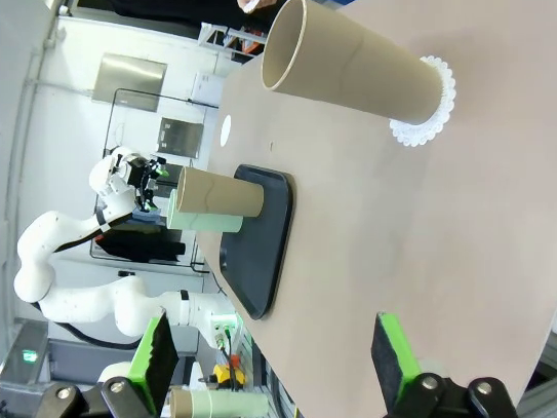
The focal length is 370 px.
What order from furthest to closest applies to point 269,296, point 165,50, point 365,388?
point 165,50, point 269,296, point 365,388

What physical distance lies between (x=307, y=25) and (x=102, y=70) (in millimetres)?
4380

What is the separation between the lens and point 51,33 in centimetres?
346.1

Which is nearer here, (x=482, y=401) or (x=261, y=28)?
(x=482, y=401)

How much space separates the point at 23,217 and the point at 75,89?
1.61m

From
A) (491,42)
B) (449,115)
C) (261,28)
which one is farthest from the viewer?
(261,28)

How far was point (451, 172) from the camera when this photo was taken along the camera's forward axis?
304 mm

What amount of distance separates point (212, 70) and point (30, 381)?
421.9 centimetres

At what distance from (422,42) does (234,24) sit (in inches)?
92.21

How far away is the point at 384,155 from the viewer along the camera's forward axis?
1.304ft

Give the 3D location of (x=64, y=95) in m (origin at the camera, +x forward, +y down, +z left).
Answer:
(3.670, -1.336, 2.464)

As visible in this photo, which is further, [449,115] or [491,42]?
[449,115]

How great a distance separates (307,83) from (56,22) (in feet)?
15.29

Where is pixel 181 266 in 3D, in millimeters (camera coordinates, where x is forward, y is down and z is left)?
(4446, 707, 1202)

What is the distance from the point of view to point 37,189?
3677 millimetres

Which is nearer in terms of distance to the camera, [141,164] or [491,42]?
[491,42]

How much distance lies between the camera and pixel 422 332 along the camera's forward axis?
306 mm

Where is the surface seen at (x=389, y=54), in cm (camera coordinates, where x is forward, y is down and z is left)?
(28.8, -13.1, -9.4)

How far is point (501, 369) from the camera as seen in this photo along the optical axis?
0.22 meters

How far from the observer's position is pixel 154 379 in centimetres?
10.6

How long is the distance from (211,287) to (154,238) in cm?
90.1

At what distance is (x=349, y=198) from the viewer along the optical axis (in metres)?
0.45

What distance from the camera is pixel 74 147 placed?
3.80 metres
